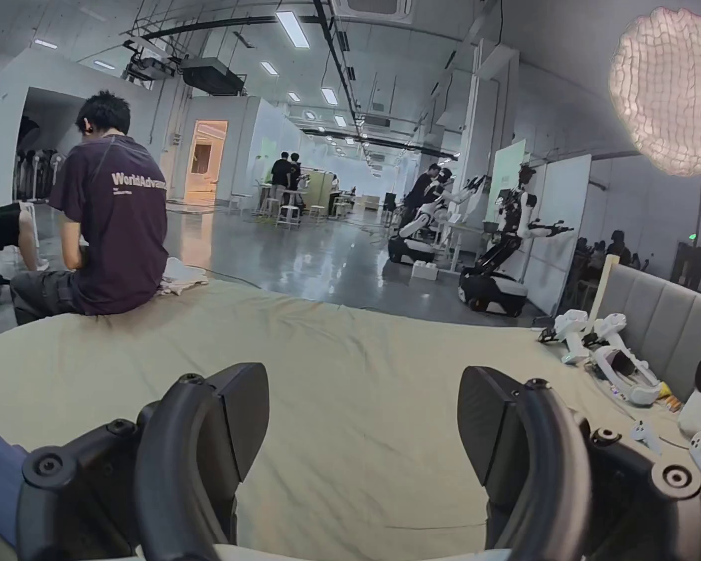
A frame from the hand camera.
Find the distance between pixel 536,34 and the camera.
3.14 m.
Who's closer to the camera, pixel 162,297 or pixel 601,206?
Pixel 162,297.
What distance separates pixel 456,105 from the camera?
5.80 m.
